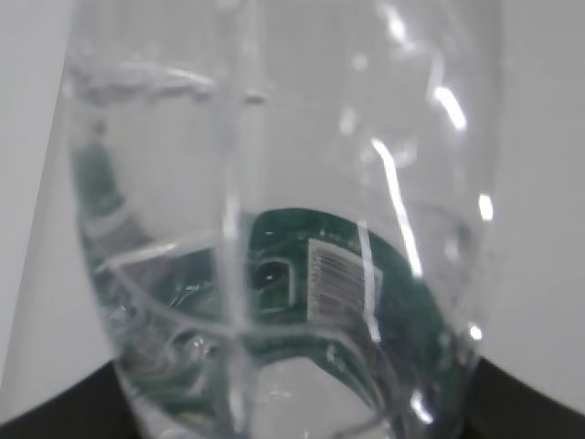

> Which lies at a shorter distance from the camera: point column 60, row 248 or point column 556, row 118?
Point column 556, row 118
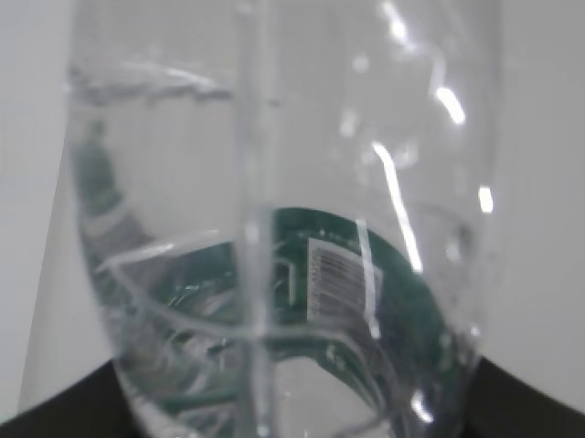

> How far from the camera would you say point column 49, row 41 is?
About 44.5 centimeters
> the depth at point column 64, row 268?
About 41.8 centimeters
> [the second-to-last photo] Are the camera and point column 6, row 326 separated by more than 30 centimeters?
Yes
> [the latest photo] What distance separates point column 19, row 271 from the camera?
About 41.3 centimeters
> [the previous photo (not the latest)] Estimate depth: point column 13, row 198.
About 40.8 centimeters
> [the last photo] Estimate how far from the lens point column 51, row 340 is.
About 40.9 centimeters
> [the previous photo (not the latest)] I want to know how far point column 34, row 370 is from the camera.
About 38.5 centimeters
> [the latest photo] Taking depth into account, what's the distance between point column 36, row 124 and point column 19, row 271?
About 13.9 centimeters
